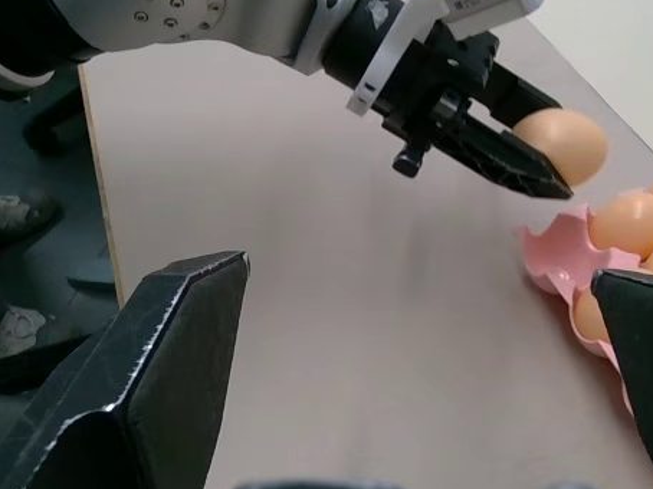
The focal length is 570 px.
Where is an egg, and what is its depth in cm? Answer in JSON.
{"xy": [567, 137], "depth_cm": 28.8}
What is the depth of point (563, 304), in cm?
32.9
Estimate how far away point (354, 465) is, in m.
0.255
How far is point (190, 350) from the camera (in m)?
0.072
